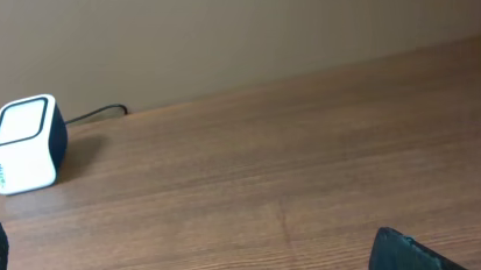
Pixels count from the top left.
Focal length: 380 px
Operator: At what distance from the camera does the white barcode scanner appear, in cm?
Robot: Approx. 48.3 centimetres
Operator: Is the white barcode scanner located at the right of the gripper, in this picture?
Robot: No
